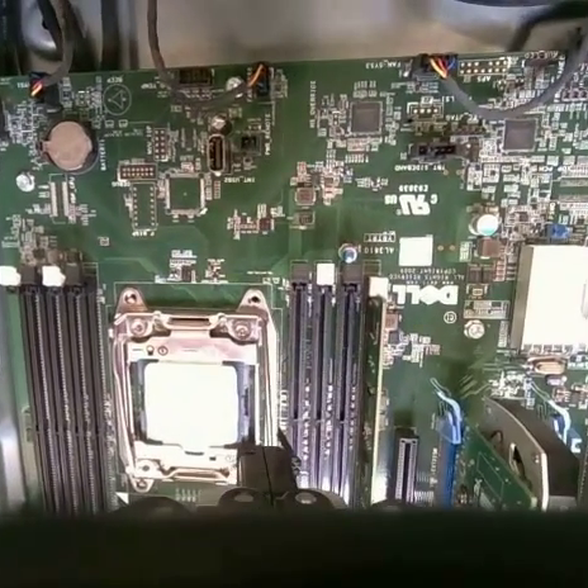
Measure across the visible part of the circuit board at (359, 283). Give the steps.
True span ~ 22.9 cm
Opposite edges: (1, 283), (562, 283)
Span in pixels = 562 - 1 = 561 px
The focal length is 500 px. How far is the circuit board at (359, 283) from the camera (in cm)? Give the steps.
Distance = focal length * true span / span in pixels = 500 * 22.9 / 561 = 20.4 cm
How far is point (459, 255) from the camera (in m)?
0.205
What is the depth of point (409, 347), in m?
0.216
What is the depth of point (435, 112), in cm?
19.4
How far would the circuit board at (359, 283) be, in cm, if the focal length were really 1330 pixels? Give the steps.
Distance = focal length * true span / span in pixels = 1330 * 22.9 / 561 = 54.3 cm
